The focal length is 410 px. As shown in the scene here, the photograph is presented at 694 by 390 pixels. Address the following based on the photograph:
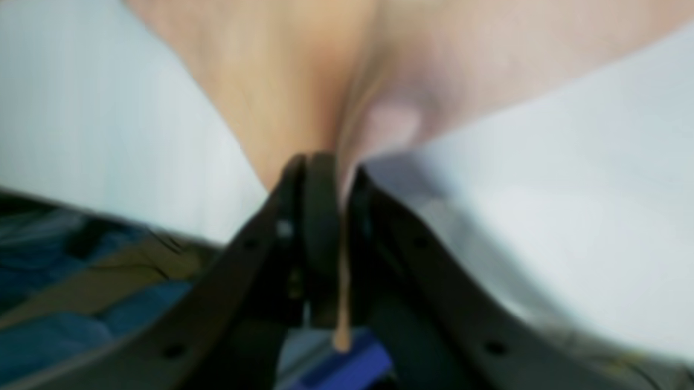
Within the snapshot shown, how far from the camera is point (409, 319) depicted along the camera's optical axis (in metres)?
0.076

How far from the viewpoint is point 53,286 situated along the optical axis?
3.147 feet

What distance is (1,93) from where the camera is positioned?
31.4 centimetres

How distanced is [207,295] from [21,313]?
44.31 inches

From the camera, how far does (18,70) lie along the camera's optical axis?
297 mm

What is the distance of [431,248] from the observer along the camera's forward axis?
8.2cm

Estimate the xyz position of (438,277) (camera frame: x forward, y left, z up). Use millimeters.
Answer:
(73, -16, -15)

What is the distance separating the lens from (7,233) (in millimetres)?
890

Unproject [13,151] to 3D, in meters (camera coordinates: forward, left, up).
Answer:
(0.318, 0.267, 0.034)

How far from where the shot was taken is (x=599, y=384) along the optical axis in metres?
0.052

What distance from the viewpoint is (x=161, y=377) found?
5.2cm

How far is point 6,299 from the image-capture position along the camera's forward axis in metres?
0.906

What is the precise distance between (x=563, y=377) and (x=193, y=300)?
0.057 metres

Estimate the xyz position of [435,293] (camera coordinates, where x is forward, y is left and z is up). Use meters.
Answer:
(0.069, -0.015, -0.017)
